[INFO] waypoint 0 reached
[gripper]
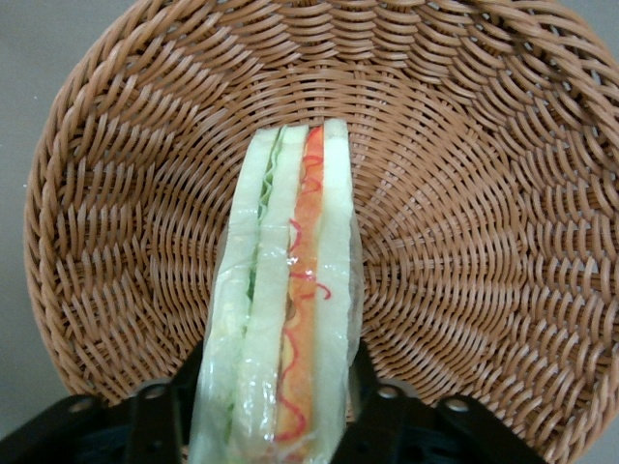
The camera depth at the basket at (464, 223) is 7.9 in.
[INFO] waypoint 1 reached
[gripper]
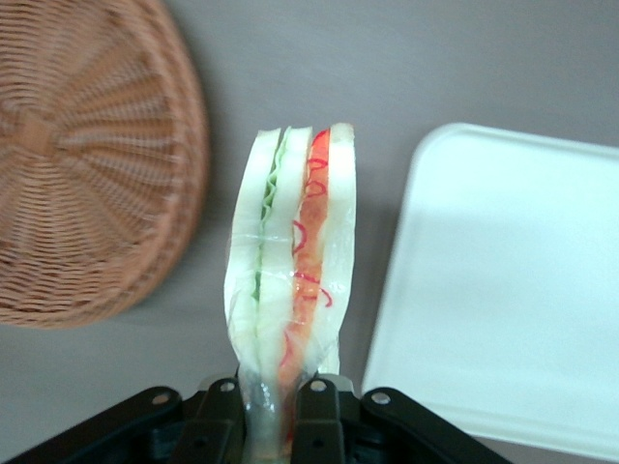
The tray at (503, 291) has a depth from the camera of 12.4 in.
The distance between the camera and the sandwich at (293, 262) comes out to 5.3 in.
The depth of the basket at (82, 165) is 11.7 in.
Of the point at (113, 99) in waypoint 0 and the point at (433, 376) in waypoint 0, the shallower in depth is the point at (113, 99) in waypoint 0.
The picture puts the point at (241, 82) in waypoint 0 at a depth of 7.7 in.
